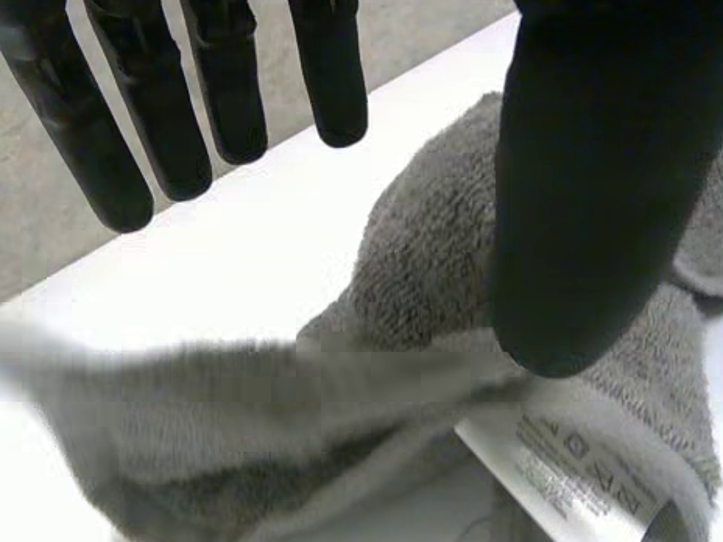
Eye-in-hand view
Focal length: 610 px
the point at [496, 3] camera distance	85.7 cm.
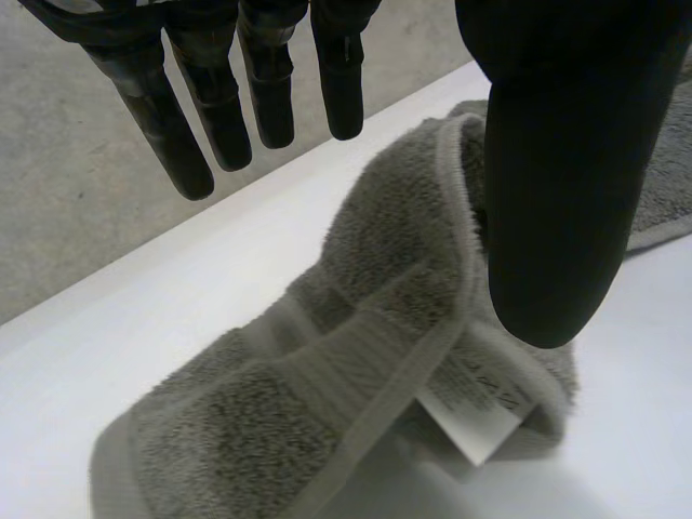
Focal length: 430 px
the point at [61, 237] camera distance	57.8 cm.
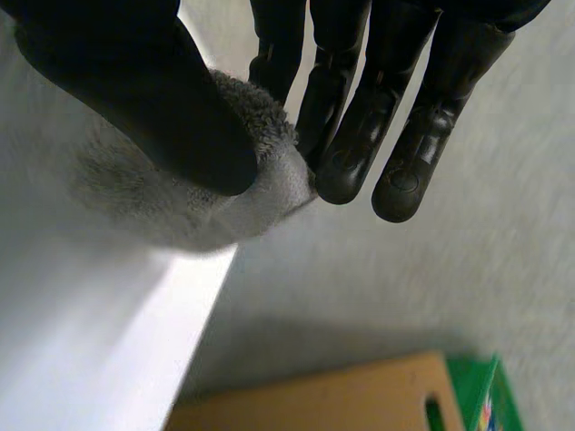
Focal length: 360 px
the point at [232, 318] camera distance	82.9 cm.
